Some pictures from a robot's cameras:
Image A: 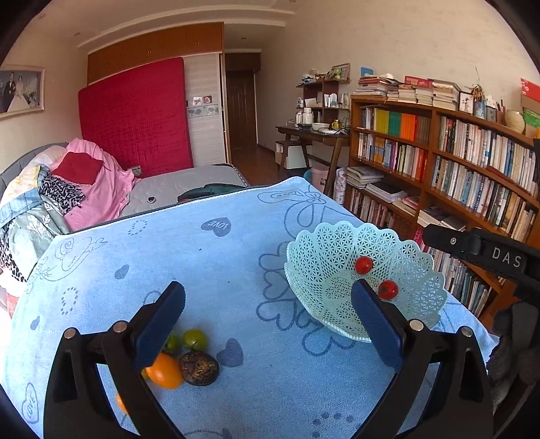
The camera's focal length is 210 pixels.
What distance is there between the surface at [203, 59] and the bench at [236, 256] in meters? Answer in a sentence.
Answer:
The distance is about 3.46 m.
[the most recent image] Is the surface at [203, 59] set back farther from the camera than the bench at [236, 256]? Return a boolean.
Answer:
true
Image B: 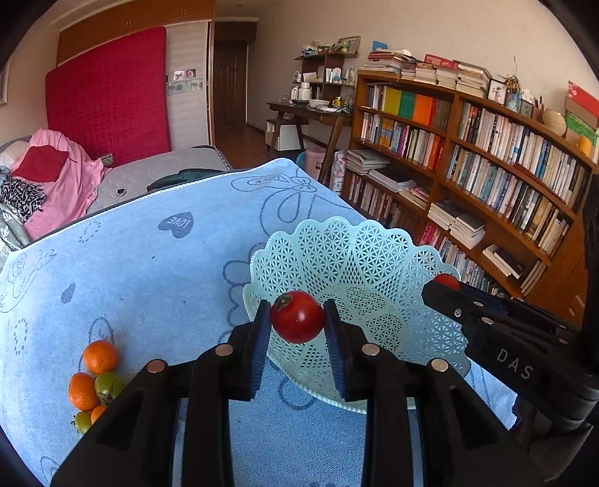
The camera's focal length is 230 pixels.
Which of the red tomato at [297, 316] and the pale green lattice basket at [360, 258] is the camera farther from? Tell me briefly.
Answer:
The pale green lattice basket.
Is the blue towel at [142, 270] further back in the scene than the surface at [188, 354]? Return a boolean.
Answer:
true
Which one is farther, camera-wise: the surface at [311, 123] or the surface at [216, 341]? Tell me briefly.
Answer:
the surface at [311, 123]
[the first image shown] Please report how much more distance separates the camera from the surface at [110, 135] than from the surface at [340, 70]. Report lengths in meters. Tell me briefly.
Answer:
About 0.54 m further away.
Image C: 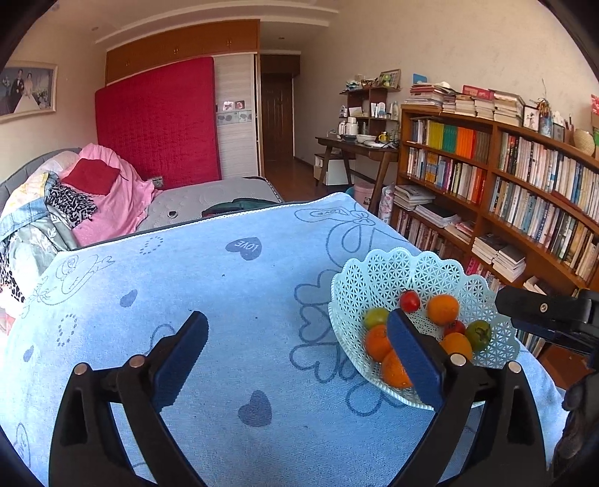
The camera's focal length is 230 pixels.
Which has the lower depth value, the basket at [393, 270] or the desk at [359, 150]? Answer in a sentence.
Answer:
The basket is closer.
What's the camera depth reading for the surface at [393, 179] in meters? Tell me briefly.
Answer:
Depth: 1.97 m.
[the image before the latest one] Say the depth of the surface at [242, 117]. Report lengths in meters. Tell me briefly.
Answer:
About 4.75 m from the camera.
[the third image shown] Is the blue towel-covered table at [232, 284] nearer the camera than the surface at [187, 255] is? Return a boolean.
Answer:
true
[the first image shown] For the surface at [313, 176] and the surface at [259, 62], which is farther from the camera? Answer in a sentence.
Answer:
The surface at [259, 62] is deeper.
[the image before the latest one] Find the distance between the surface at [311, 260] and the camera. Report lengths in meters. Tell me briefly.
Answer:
Maybe 0.26 m.
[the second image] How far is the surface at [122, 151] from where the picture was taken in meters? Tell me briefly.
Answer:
2.04 m, roughly.
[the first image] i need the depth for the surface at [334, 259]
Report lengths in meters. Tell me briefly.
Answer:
Depth: 0.31 m.
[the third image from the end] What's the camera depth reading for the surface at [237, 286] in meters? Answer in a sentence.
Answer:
The depth is 0.29 m.
